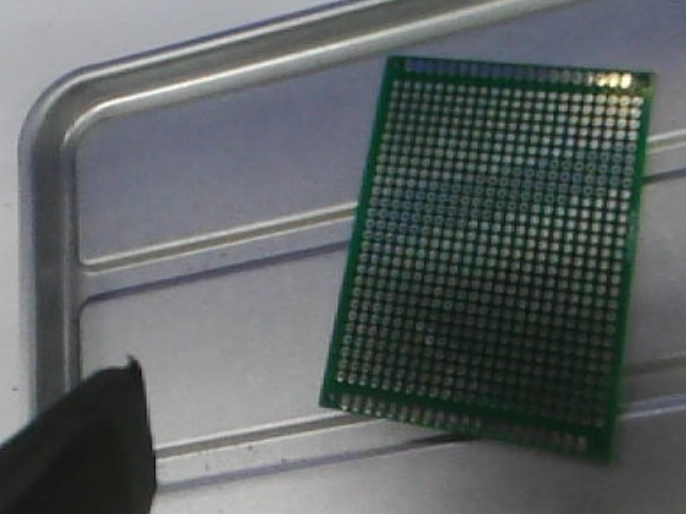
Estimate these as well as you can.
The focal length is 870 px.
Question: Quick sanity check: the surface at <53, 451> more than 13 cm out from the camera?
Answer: Nope.

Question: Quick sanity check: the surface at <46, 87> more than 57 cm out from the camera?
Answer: Nope.

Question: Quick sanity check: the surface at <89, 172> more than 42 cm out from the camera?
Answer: Nope.

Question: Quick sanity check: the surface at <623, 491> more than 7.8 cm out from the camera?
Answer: Yep.

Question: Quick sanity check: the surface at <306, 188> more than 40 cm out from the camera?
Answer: Nope.

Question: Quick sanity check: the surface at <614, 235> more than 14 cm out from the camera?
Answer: Yep.

